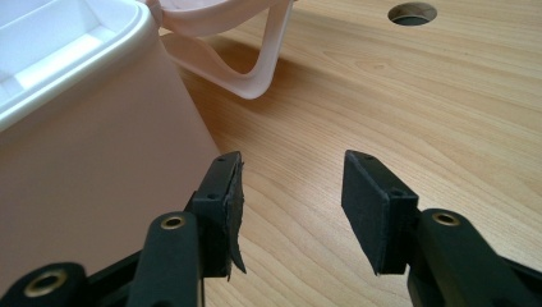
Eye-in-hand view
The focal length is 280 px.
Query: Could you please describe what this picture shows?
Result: The picture shows two black gripper jaws over a light wood-grain surface, with a pale pink container that has a white inner part on the left, a pink looped piece near the top, and a round hole in the surface at the upper right.
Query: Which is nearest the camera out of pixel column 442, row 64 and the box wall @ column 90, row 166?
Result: Between pixel column 442, row 64 and the box wall @ column 90, row 166, the one closer to the camera is the box wall @ column 90, row 166.
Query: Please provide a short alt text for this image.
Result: A black two-jawed gripper is open above a wood-grain surface beside a pale pink container.
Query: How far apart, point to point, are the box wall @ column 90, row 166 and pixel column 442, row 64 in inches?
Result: The distance separating the box wall @ column 90, row 166 and pixel column 442, row 64 is roughly 11.3 inches.
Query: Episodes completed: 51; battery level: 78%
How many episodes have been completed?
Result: 51 episodes
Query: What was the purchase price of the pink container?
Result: The price of the pink container cannot be determined from the photo.
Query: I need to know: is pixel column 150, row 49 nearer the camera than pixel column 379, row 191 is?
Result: Nope
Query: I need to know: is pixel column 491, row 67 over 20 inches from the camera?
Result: Nope
